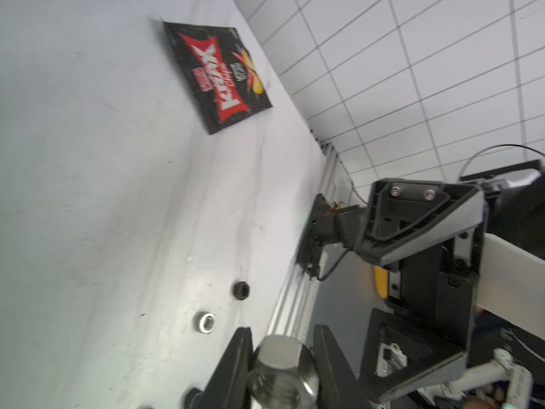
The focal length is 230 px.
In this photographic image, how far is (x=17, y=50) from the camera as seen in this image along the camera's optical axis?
0.226 metres

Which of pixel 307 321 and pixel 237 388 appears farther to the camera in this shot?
pixel 307 321

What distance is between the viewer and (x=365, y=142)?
671 mm

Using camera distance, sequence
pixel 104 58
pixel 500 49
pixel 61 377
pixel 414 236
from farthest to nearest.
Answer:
pixel 500 49, pixel 104 58, pixel 61 377, pixel 414 236

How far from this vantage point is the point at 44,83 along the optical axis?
23.6 cm

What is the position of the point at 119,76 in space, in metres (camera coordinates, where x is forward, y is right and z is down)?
(0.289, -0.190, -0.148)

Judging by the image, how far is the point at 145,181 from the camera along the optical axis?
11.41 inches

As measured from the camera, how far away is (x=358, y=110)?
2.025 ft

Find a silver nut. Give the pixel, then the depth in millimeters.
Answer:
[281,372], 66 millimeters

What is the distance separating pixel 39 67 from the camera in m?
0.236

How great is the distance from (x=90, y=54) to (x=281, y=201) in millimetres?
347

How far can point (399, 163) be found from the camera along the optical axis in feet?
2.220

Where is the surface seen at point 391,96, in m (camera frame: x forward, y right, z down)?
(0.566, 0.296, -0.252)

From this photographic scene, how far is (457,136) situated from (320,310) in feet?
1.745

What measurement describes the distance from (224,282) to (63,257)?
0.190 m

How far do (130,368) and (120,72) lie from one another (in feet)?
1.059

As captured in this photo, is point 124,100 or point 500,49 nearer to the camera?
point 124,100

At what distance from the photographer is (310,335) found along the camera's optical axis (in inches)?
18.48
